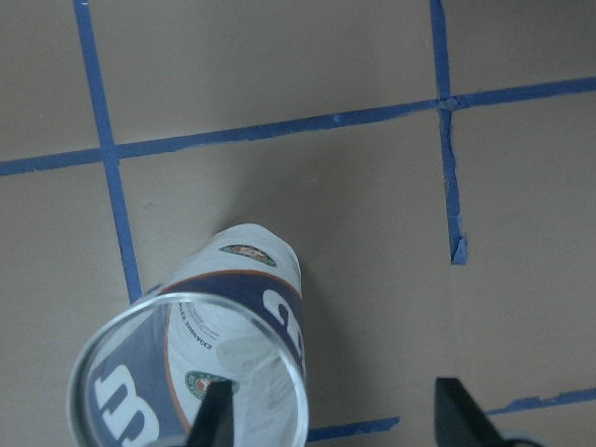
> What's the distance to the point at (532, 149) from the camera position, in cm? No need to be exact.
35
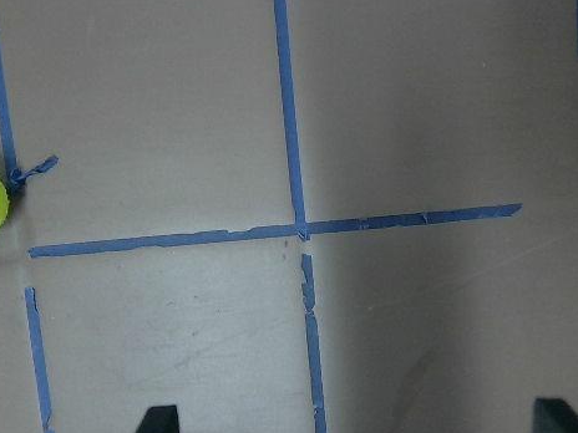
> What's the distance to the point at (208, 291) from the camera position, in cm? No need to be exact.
50
